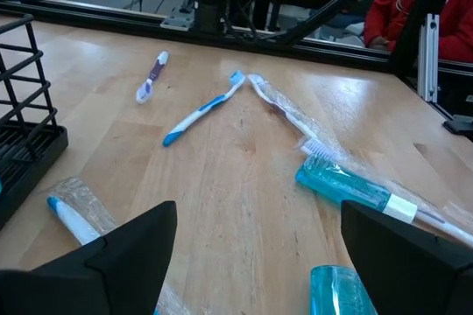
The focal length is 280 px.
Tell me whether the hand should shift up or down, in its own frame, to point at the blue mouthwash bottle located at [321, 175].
down
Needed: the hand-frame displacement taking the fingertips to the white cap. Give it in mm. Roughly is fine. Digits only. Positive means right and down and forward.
[+114, +49, +85]
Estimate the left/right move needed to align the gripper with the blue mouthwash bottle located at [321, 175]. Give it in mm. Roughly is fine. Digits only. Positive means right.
+64
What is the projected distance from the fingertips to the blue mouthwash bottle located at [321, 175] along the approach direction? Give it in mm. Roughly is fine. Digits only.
117
